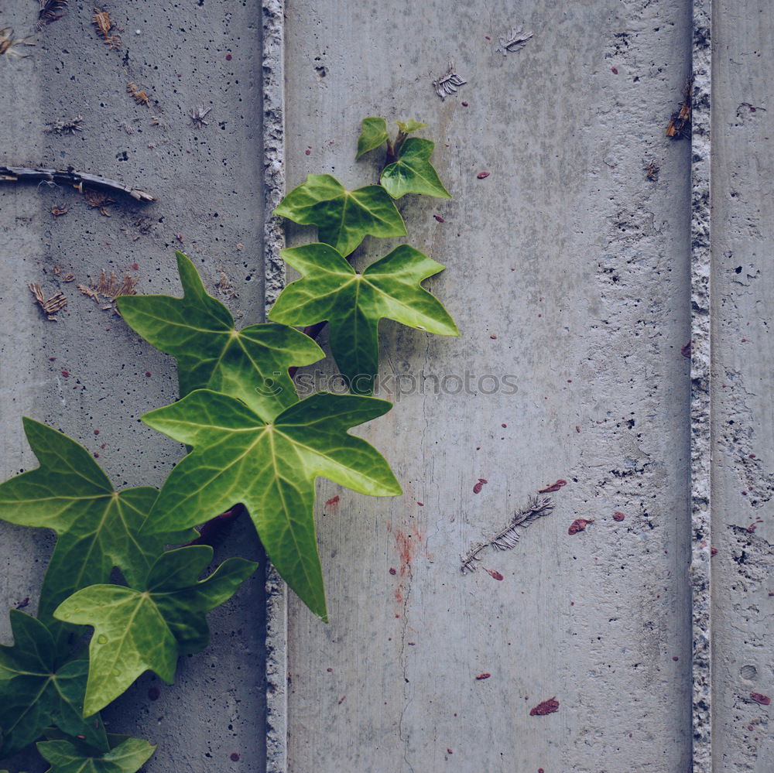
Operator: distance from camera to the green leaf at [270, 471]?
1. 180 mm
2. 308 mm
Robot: 1
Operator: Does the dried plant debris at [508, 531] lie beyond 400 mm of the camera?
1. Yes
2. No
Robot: 2
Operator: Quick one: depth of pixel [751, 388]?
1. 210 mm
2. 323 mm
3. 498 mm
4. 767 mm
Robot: 1
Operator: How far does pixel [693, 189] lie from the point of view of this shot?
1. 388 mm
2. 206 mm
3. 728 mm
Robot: 2
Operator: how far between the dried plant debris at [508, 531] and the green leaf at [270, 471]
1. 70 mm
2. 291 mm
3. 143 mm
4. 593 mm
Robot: 1
